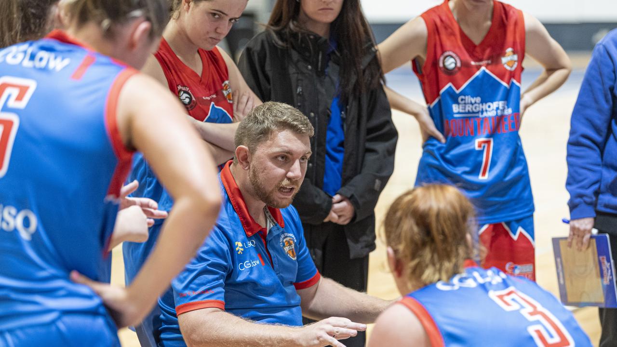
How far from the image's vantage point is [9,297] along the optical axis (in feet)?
7.93

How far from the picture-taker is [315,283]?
4.68 m

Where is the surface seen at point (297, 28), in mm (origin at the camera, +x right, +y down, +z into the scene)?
(-47, -595, 5941)

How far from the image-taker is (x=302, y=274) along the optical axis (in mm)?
4648

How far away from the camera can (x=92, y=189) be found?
7.98 feet

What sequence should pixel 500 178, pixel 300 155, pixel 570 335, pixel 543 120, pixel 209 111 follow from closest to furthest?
1. pixel 570 335
2. pixel 300 155
3. pixel 209 111
4. pixel 500 178
5. pixel 543 120

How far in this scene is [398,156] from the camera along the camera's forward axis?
1681cm

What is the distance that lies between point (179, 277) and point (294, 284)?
74cm

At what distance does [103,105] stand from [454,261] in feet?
3.07

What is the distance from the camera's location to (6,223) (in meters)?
2.42

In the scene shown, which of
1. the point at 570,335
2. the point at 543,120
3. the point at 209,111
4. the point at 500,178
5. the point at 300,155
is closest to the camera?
the point at 570,335

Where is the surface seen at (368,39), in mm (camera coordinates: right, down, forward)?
(252, -567, 6129)

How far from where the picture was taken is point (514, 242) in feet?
20.4

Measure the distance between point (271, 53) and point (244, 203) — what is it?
5.38ft

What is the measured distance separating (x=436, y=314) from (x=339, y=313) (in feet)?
6.01

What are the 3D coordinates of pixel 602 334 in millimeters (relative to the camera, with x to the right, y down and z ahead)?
(1254, 685, 6160)

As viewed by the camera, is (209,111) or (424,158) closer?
(209,111)

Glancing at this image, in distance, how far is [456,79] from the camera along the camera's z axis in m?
6.16

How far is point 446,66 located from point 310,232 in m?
0.95

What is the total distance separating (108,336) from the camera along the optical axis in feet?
8.16

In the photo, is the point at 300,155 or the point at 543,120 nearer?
the point at 300,155

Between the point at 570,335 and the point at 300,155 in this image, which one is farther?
the point at 300,155

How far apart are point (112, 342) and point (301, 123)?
6.44ft
